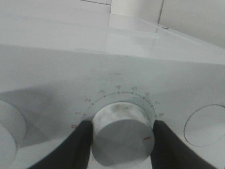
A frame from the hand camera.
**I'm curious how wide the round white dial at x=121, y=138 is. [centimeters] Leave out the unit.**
3.3

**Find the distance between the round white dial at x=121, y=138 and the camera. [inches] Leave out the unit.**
4.1

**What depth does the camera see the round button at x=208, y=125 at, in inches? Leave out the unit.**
5.2

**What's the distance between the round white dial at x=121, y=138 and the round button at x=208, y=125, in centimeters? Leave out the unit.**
6.4

